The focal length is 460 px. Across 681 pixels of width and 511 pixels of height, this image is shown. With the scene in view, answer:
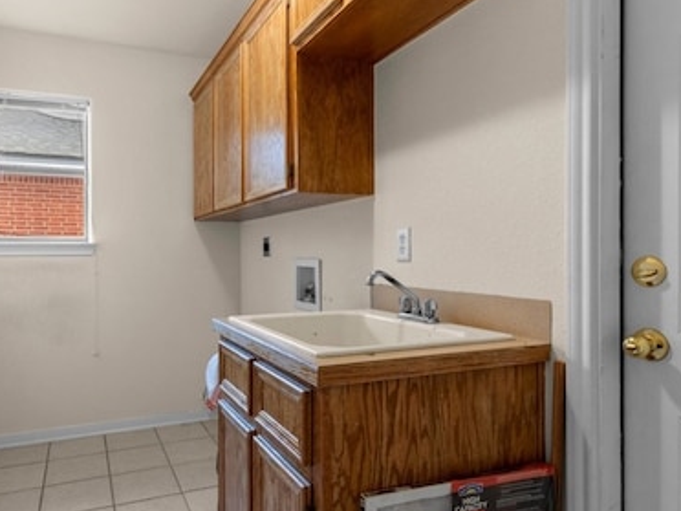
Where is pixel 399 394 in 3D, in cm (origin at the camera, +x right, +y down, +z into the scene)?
(12, 31, 108)

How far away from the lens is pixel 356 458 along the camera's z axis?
1.03 meters

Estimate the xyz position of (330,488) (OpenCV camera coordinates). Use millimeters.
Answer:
(-31, 497, 999)

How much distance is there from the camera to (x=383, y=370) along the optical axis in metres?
1.05

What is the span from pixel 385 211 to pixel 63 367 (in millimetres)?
2340

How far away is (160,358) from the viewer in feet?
10.1

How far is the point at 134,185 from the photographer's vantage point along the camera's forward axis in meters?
2.97

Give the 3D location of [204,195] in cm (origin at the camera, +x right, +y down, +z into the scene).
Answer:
(-91, -40, 292)

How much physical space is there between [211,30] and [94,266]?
1.71 m

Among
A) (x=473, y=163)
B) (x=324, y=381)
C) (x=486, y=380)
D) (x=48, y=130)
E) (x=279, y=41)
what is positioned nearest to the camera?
(x=324, y=381)

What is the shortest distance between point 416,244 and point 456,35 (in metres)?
0.68

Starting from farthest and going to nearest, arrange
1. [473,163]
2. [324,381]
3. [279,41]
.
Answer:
[279,41] > [473,163] > [324,381]

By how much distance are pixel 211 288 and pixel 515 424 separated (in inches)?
96.5

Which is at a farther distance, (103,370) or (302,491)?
(103,370)

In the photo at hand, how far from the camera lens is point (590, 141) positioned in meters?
1.19

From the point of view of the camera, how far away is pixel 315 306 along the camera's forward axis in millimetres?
2340

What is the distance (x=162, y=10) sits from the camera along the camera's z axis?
2.53m

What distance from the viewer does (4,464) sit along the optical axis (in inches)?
92.3

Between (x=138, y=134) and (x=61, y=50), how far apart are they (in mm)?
698

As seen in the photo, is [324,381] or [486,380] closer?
[324,381]

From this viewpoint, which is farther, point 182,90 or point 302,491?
point 182,90

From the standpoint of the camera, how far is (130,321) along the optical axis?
2.98 metres

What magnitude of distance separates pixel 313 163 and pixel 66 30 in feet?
6.92
